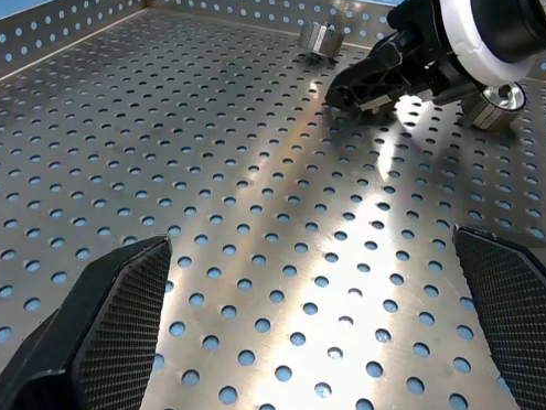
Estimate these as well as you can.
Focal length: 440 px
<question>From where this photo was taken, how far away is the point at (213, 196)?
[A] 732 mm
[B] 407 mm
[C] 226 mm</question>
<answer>[C]</answer>
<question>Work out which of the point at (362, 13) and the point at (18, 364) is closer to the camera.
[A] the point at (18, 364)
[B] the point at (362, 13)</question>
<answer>[A]</answer>
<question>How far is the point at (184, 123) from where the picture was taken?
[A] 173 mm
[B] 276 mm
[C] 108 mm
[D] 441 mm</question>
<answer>[B]</answer>
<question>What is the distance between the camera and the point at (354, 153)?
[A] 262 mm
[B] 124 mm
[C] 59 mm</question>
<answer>[A]</answer>
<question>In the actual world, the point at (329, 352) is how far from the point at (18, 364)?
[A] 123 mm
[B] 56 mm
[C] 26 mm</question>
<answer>[A]</answer>
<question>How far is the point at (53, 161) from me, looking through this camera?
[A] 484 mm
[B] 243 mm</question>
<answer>[B]</answer>
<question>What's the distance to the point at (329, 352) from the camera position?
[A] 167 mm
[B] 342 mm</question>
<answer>[A]</answer>
